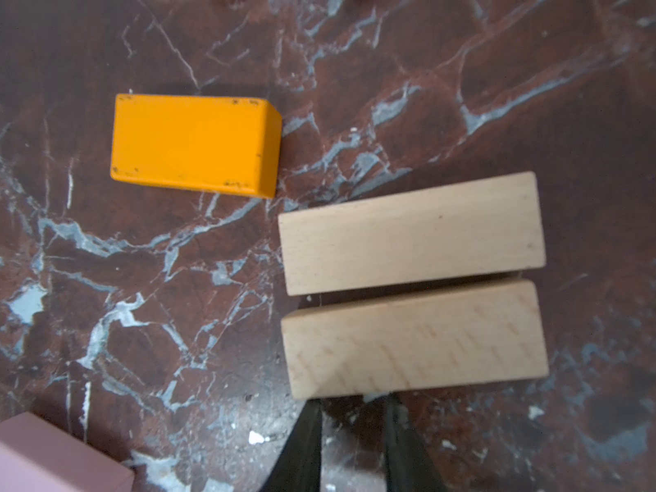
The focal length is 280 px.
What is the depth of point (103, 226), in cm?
11.7
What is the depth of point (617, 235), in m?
0.085
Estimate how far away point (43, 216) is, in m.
0.122
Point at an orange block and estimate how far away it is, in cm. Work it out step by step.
Position in the image: (188, 142)
Edges: (113, 134), (279, 149)
Span in pixels = √((279 - 113)² + (149 - 134)²) = 167 px
Actual span ≈ 5.9 cm
Distance = focal length × actual span / span in pixels = 280 × 5.9 / 167 = 9.9 cm
